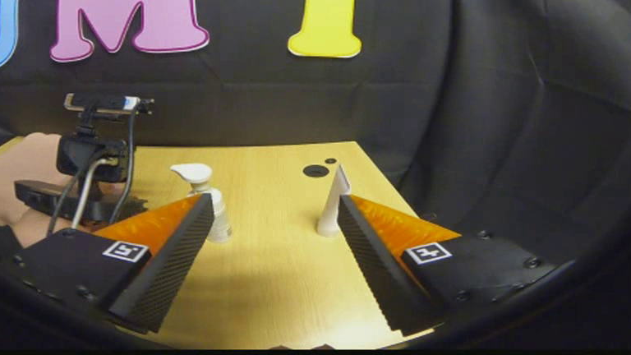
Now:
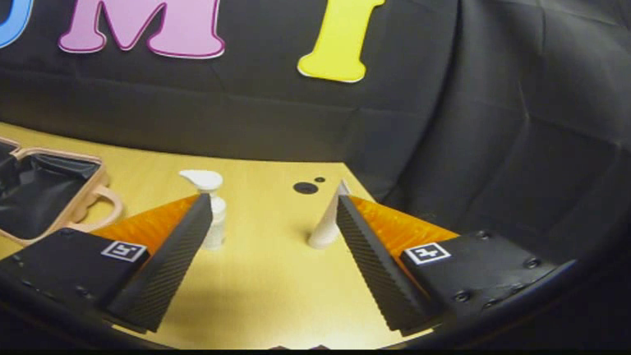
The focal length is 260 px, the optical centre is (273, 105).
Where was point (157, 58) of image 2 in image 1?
[145, 56]
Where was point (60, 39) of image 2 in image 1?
[50, 50]
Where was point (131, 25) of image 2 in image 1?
[113, 27]
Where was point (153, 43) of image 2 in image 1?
[138, 41]
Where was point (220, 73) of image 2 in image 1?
[211, 63]
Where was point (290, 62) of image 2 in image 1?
[279, 44]
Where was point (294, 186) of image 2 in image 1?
[304, 169]
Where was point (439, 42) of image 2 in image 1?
[437, 6]
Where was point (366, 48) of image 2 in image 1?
[357, 21]
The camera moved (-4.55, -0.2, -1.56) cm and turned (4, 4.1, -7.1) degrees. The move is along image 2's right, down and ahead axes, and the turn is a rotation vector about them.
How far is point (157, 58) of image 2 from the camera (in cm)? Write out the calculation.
Match in image 1: (145, 56)
Lens distortion: too large to triangulate
Depth ~ 49.4 cm
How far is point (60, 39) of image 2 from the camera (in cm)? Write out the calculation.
Match in image 1: (50, 50)
Lens distortion: too large to triangulate
Depth ~ 42.1 cm
